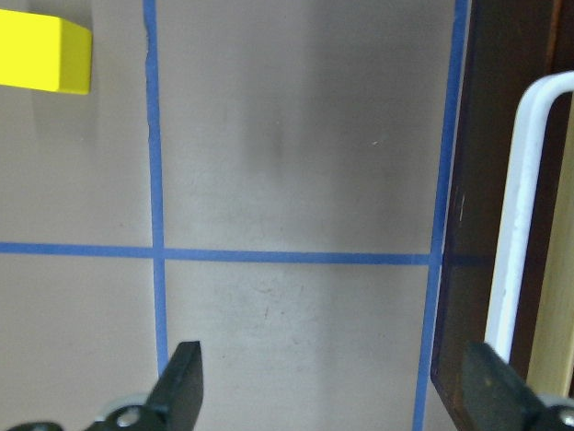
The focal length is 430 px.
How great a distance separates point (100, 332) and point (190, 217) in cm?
14.5

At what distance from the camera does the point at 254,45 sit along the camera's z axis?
1.113 ft

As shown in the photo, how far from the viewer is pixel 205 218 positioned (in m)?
0.376

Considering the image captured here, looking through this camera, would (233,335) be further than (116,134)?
Yes

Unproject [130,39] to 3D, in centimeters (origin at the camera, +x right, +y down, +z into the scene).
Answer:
(-12.4, -14.0, 34.1)

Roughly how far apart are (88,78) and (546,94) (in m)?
0.322

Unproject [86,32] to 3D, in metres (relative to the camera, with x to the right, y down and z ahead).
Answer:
(-0.154, -0.140, 0.331)

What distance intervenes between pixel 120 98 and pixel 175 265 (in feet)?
0.491

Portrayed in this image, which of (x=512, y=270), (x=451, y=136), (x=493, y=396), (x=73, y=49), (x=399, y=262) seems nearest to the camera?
(x=493, y=396)

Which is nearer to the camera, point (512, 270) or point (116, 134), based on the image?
point (512, 270)

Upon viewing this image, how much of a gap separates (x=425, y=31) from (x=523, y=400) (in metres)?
0.301

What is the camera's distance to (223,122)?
1.165ft

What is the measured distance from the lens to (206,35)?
0.338 m

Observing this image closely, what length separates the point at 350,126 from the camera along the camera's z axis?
35.3 centimetres

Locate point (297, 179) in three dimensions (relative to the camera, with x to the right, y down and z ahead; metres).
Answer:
(0.009, -0.031, 0.365)

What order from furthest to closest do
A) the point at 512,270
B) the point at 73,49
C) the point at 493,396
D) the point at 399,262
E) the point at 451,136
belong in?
the point at 399,262 → the point at 451,136 → the point at 73,49 → the point at 512,270 → the point at 493,396

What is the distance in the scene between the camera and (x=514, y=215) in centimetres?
19.5

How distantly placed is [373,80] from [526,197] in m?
0.186

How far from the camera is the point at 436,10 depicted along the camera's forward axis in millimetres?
328

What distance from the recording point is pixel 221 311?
397 mm

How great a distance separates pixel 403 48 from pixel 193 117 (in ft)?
0.580

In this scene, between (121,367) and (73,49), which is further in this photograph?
(121,367)

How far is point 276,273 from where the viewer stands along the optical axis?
0.386 metres
